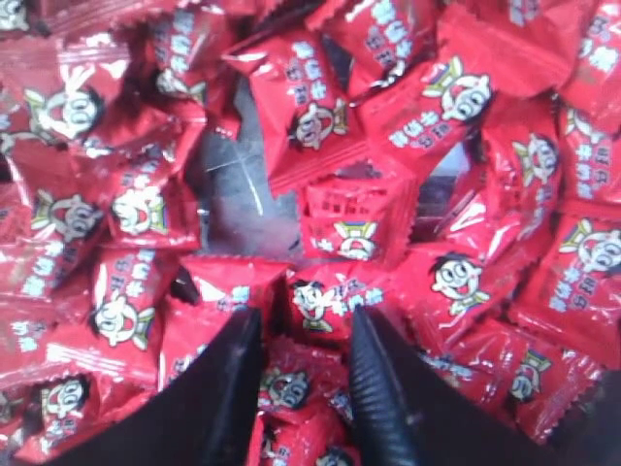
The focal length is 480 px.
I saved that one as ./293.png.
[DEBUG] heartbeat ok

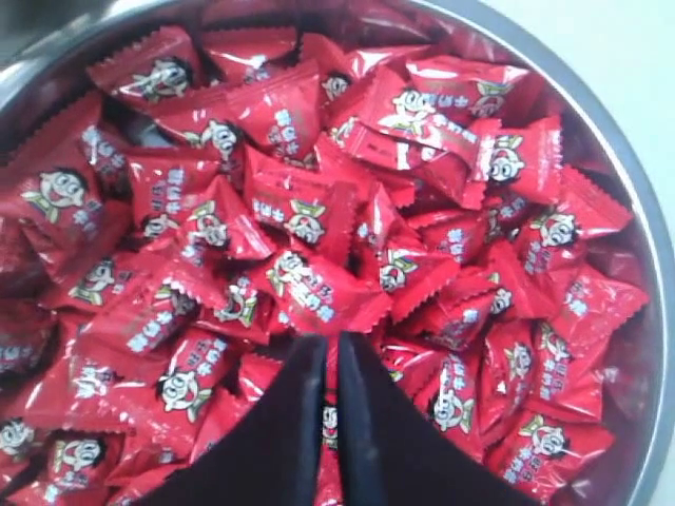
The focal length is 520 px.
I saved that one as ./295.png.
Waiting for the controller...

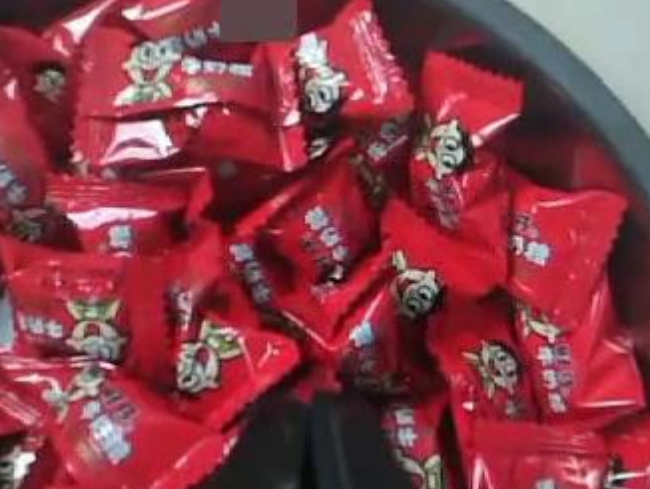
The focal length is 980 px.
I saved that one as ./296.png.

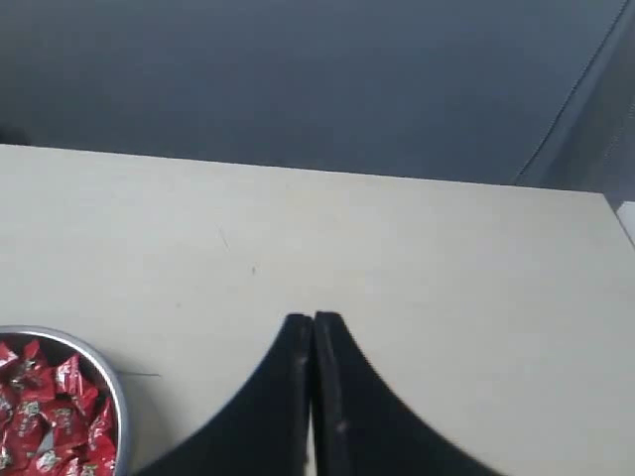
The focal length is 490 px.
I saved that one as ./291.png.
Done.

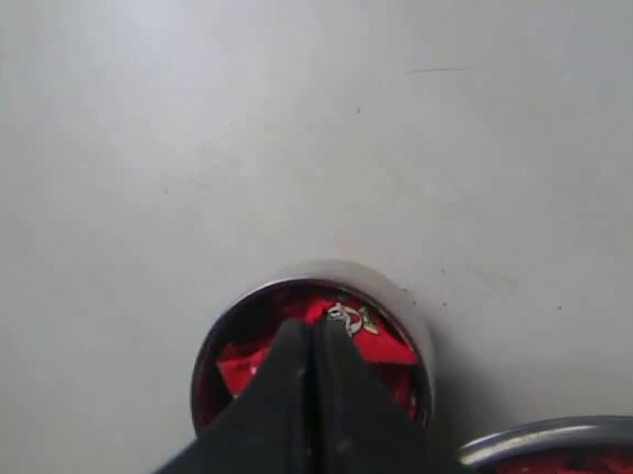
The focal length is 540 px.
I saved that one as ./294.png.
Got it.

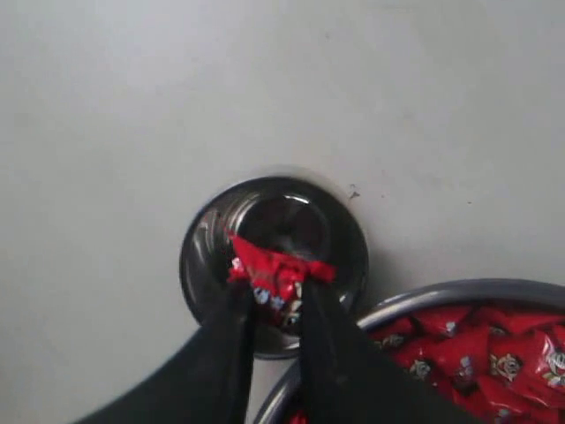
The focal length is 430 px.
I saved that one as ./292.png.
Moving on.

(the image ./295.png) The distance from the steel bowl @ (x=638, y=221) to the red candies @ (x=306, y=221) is 10.4 cm.
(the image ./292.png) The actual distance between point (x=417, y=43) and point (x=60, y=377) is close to 26.2 cm.
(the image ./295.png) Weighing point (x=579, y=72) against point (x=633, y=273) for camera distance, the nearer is point (x=633, y=273).
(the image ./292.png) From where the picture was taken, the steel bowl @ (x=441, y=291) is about 19.2 cm away.
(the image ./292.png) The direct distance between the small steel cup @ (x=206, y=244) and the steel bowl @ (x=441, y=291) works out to 10.6 cm.
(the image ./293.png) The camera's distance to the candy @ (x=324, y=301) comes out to 13.1 cm.
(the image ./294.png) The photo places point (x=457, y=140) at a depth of 22.5 cm.
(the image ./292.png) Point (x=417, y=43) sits 22.5 cm from the camera.
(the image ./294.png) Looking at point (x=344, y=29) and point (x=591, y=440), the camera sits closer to point (x=591, y=440).
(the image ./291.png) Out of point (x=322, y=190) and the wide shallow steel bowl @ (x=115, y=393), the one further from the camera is point (x=322, y=190).
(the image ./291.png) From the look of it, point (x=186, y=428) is 40.2 cm from the camera.
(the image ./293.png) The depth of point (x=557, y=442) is 13.5 cm.
